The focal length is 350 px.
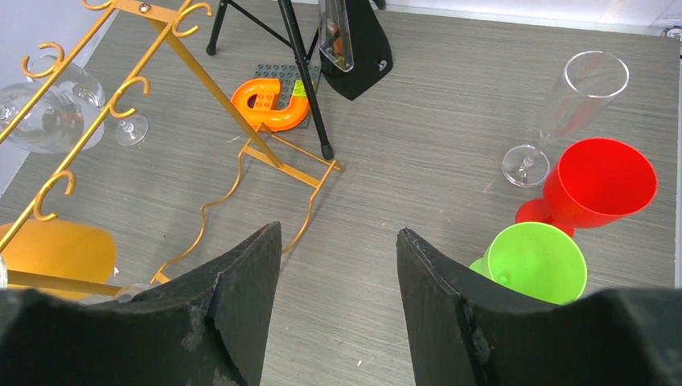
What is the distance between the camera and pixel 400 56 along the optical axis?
62.6cm

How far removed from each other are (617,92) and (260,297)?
1.215 ft

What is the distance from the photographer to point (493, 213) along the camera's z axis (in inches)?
19.76

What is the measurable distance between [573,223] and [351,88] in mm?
383

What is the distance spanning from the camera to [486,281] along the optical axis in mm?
87

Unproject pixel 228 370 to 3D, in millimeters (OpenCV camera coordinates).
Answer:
(-28, 42, 83)

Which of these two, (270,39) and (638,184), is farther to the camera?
(270,39)

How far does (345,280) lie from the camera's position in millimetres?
504

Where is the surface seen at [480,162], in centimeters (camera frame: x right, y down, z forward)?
(21.1, -4.8, 53.2)

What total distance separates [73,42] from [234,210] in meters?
0.622

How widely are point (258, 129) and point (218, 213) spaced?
15.6cm

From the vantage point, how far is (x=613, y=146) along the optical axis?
0.347 meters

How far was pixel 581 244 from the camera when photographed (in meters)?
0.468

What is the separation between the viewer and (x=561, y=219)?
0.376 metres

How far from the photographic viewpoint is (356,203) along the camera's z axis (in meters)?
0.542

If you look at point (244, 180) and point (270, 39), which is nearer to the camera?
point (244, 180)

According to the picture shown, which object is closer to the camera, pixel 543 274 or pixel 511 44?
pixel 543 274
